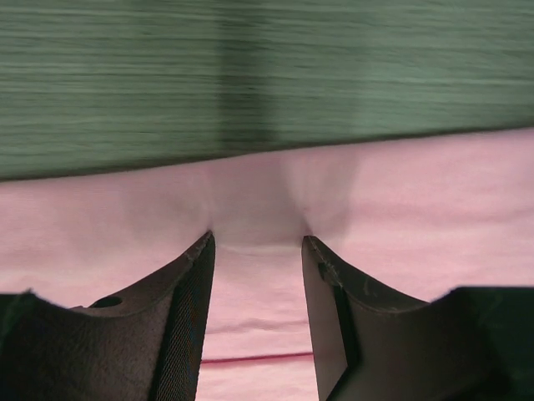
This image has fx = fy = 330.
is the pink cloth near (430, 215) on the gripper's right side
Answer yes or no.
yes
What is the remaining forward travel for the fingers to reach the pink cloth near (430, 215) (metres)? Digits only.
0.010
